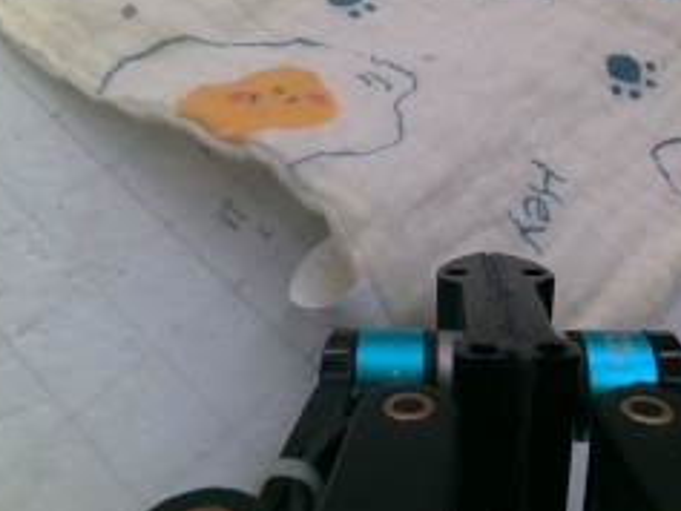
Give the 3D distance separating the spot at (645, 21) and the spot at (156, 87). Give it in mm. 145
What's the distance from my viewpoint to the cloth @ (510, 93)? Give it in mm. 167
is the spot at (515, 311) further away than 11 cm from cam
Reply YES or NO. NO
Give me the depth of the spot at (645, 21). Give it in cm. 18.5
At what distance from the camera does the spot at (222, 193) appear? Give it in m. 0.155
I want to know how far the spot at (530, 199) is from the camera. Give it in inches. 5.9
